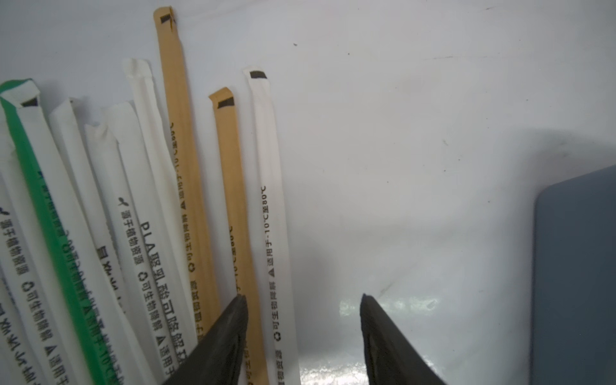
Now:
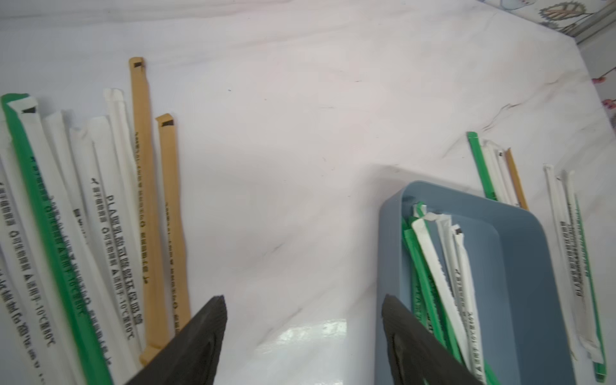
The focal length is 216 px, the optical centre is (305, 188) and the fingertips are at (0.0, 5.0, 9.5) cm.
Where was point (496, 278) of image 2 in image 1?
out of view
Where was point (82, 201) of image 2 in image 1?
[110, 234]
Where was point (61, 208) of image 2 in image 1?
[79, 248]
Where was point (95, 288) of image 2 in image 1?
[134, 367]
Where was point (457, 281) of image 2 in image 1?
out of view
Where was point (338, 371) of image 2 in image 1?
out of view
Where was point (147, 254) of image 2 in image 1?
[202, 316]
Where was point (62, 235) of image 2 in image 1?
[85, 289]
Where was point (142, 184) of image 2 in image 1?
[186, 204]
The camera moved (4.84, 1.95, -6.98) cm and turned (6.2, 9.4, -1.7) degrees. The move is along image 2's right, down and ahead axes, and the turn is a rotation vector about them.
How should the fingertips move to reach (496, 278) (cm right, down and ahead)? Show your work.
In image 1: out of view, so can't triangulate
Estimated depth ≈ 24.4 cm
Right of the camera ≈ 21.7 cm
Down from the camera ≈ 9.6 cm
Offset = (right, down, depth) - fingertips = (21.7, 9.6, 24.4) - (0.0, 5.0, 9.5) = (21.7, 4.6, 14.9) cm
Between the fingers? no
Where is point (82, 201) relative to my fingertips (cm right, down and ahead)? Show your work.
In image 1: (110, 234)
Lens distortion: small
Corrected for the turn = (110, 234) rotated by (-6.2, -9.4, 1.7) degrees = (23, 263)
Disparity in y = 263 - 201 = 62 px
Pixels from centre = 263 - 188 = 75 px
Depth = (focal length * move down - pixels from centre * move ahead) / disparity = (216 * 1.95 - 75 * (-6.98)) / 62 = (421.2 - (-523.5)) / 62 = 944.7 / 62 = 15.2 cm
Right of the camera = (x - centre x) * depth / focal length = (82 - 305) * 15.2 / 216 = -15.7 cm
Down from the camera = (y - centre y) * depth / focal length = (201 - 188) * 15.2 / 216 = 0.9 cm
Offset = (right, down, depth) - fingertips = (-15.7, 0.9, 15.2) - (0.0, 5.0, 9.5) = (-15.7, -4.1, 5.7) cm
Between the fingers? no
